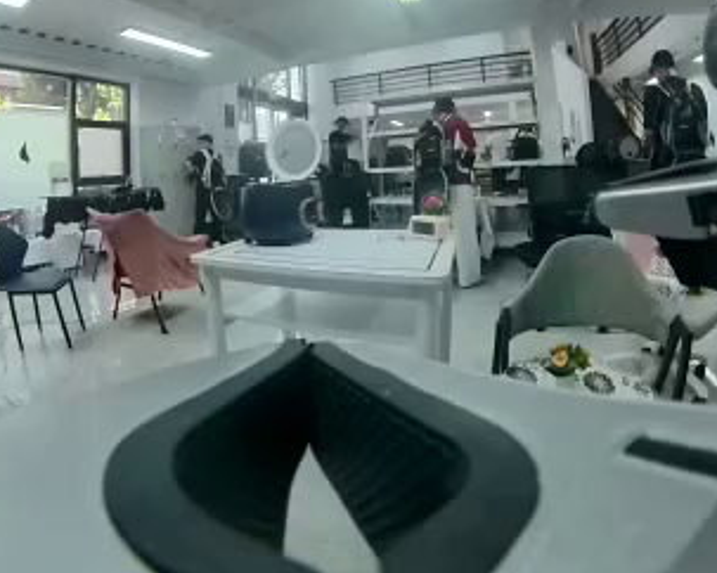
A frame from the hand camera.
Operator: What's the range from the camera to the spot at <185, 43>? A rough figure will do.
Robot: Roughly 9 feet.
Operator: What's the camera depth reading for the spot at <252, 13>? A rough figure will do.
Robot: Roughly 10 feet.
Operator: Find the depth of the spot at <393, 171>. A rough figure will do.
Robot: Roughly 13 feet.
